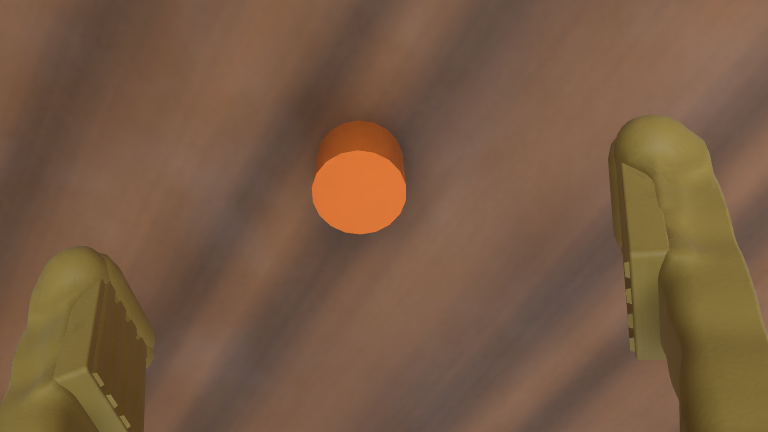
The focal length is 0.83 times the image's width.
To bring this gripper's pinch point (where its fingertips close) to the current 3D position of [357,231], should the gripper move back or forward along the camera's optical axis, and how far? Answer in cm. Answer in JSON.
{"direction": "forward", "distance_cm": 1.9}

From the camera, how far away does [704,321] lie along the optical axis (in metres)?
0.082

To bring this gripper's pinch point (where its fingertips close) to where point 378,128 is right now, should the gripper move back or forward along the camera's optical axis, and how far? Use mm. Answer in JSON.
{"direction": "forward", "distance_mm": 23}

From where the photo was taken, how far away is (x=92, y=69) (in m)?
0.152

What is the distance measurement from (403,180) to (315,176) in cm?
2.0

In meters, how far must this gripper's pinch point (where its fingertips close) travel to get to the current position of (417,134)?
0.039

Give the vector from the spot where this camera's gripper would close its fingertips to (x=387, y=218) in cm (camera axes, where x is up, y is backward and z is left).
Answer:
(0.4, -1.7, -0.5)

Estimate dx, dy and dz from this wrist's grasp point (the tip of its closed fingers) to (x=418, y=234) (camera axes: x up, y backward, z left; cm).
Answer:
(0.0, -4.1, -1.4)

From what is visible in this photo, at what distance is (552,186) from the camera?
0.170m

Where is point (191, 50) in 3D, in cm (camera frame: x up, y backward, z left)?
(3.9, -15.0, 4.5)

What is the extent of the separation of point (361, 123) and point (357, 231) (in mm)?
27

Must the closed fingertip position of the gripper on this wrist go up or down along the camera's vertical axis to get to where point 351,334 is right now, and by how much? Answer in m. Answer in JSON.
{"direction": "down", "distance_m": 0.031}

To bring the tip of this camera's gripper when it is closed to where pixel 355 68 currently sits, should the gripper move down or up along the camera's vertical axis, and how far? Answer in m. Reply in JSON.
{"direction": "up", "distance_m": 0.040}

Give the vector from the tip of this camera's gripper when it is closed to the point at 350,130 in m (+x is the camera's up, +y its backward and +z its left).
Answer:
(0.026, -0.019, 0.004)

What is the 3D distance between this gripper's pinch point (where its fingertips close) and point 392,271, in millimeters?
49

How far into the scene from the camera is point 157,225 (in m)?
0.173

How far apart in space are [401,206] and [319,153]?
24 mm

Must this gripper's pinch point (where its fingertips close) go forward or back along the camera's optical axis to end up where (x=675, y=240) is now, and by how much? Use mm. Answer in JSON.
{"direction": "back", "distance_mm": 42}

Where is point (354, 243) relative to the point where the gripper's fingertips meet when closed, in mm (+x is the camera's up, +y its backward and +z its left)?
(-3, -42, 4)

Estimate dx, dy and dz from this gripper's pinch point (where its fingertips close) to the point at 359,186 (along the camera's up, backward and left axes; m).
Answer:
(0.012, -0.013, 0.002)
